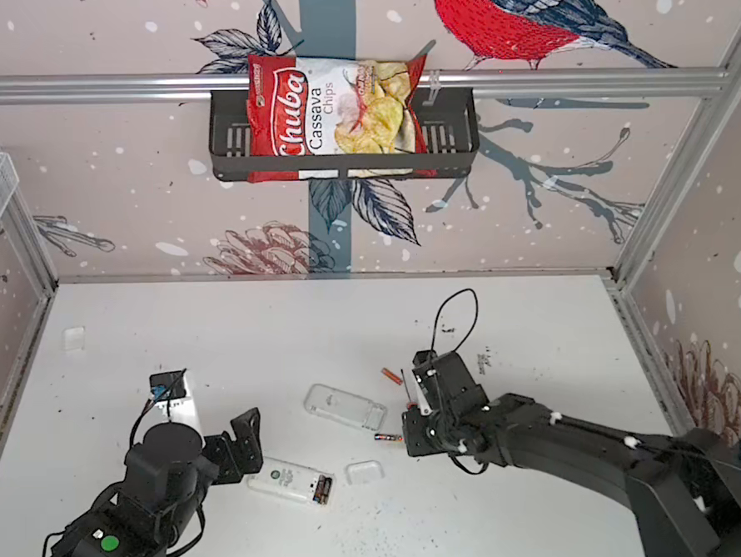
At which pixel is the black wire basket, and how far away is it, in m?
(452, 123), 0.968 m
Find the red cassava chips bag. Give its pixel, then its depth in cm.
(297, 107), 88.4 cm
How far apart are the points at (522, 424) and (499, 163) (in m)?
0.614
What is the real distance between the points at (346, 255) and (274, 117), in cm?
41.6
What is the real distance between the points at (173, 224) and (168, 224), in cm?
1.0
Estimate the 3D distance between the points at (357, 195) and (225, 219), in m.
0.259
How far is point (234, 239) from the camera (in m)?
1.216
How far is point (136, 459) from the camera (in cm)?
55.9
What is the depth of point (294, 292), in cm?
128.1
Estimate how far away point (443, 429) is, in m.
0.785
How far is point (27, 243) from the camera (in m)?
1.171
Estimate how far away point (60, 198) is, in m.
1.142
